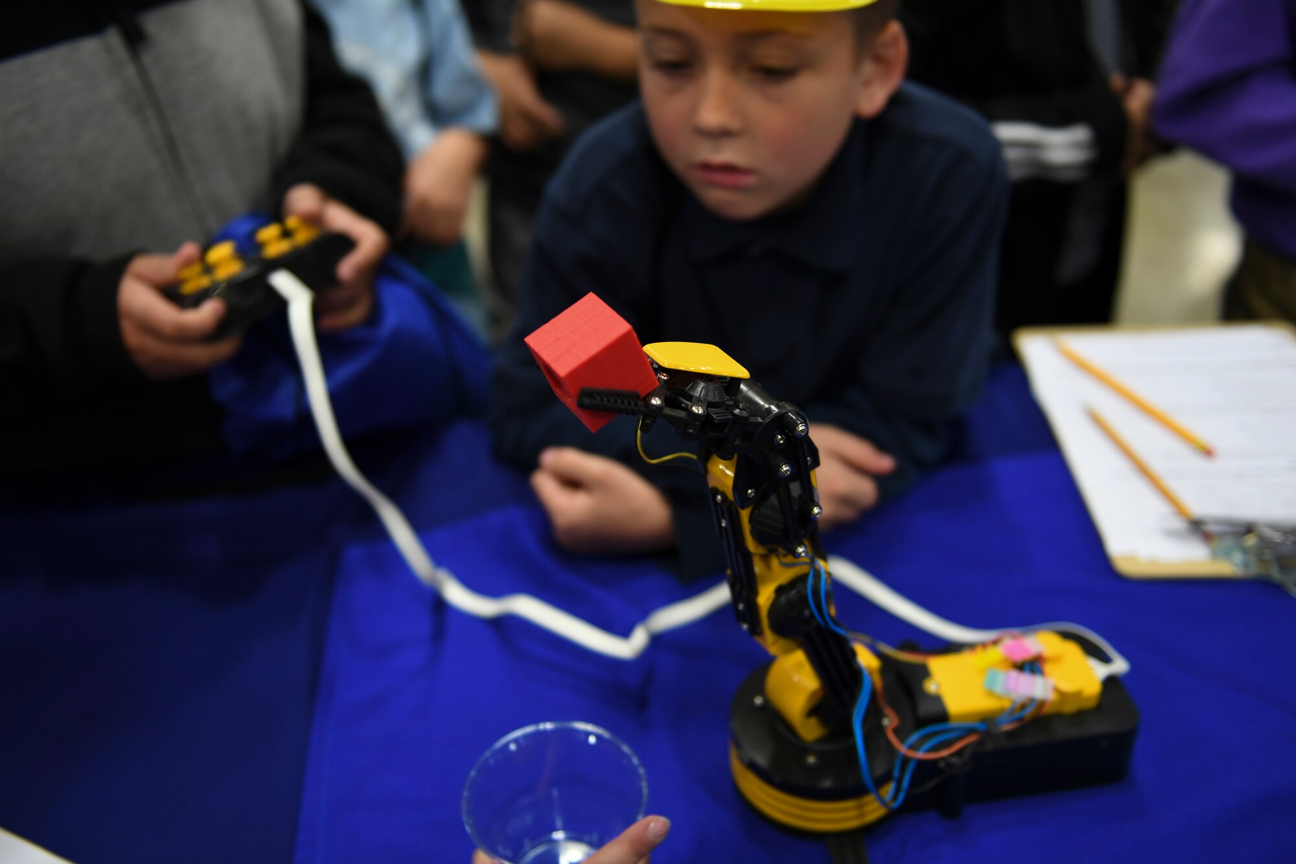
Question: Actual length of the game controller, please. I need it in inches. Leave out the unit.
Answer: 5

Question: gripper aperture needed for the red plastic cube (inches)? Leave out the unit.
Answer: 2

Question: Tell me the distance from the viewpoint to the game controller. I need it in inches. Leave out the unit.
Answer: 34

